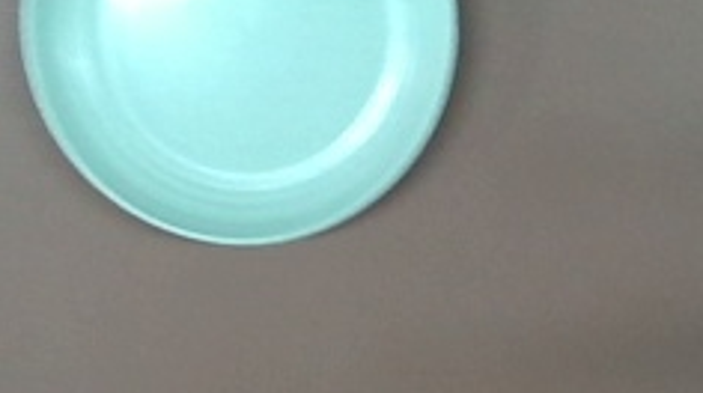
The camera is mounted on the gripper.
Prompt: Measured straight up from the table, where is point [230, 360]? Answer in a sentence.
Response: Its height is 0 mm.

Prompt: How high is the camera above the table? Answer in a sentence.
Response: The camera is at 571 mm.

